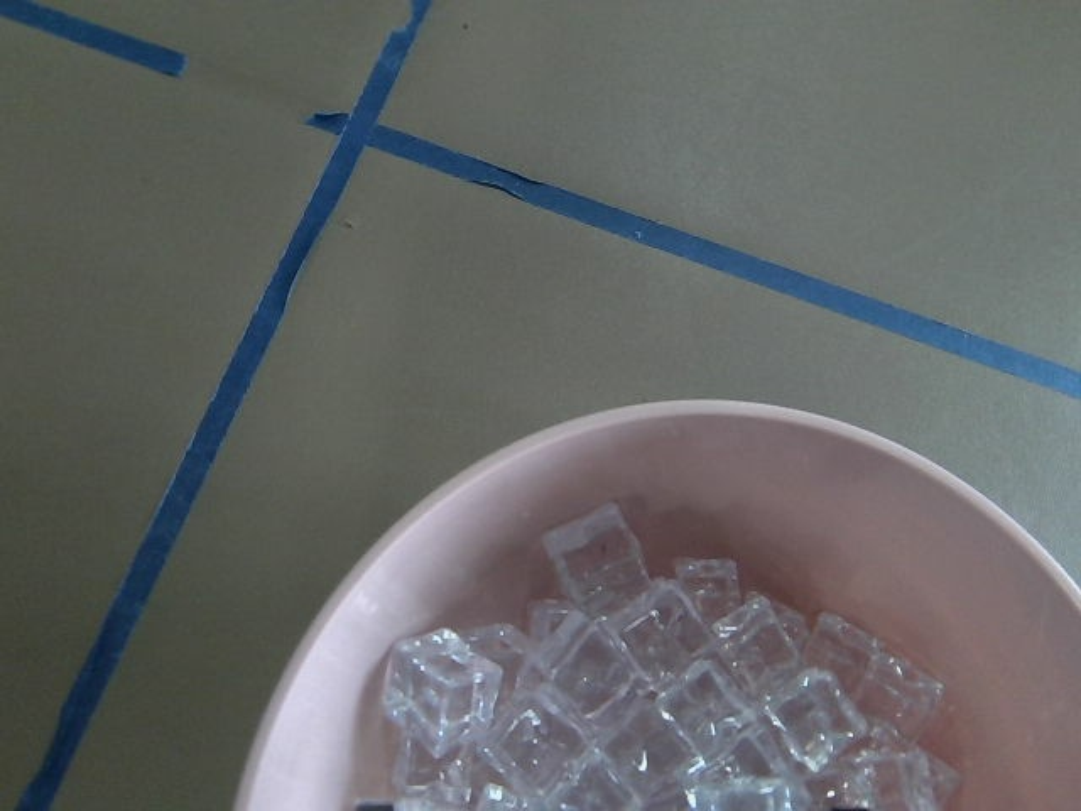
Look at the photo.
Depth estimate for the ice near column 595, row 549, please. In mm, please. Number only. 227
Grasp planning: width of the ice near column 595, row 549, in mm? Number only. 25
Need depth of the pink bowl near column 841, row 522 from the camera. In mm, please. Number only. 206
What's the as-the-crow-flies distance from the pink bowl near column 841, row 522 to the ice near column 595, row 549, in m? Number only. 0.068
